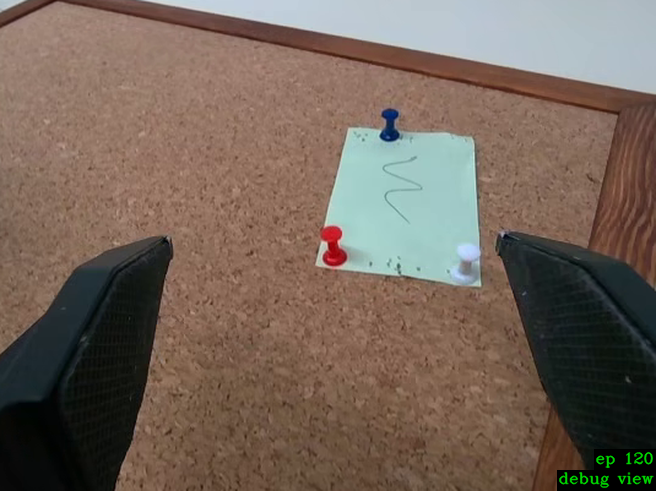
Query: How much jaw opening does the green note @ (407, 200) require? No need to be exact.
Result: 51 mm.
